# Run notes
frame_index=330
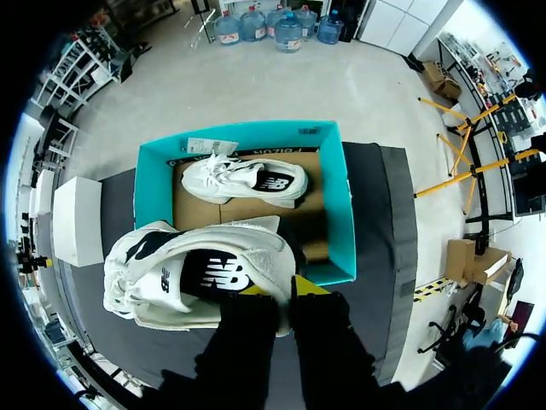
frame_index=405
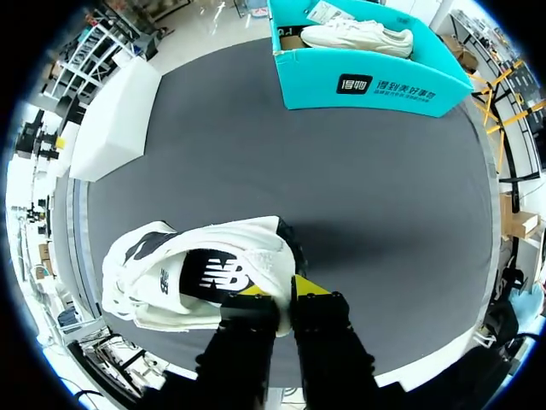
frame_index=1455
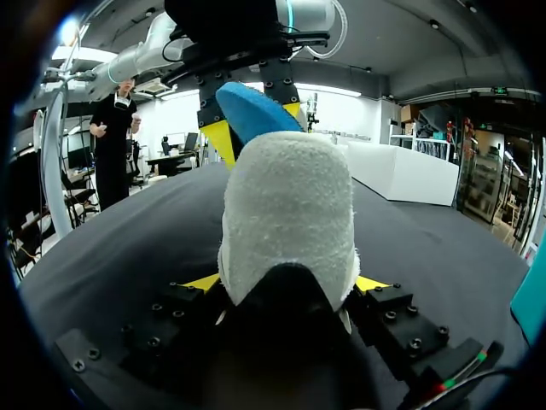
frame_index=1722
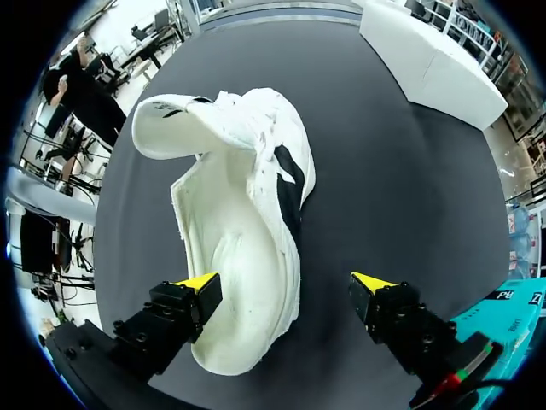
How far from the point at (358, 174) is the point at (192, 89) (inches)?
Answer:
approx 14.4 inches
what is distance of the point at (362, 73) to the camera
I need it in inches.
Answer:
I'd say 10.3 inches.
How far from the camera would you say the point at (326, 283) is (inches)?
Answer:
The depth is 7.2 inches.
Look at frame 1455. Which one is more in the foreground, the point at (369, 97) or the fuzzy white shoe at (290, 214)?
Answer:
It's the fuzzy white shoe at (290, 214).
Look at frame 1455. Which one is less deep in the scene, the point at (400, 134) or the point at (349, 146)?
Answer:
Pretty sure it's the point at (349, 146).
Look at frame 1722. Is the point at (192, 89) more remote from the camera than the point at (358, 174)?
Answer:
yes
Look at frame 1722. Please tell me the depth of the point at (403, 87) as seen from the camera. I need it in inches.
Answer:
Approximately 9.3 inches.
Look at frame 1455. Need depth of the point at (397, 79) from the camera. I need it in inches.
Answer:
The depth is 119.9 inches.
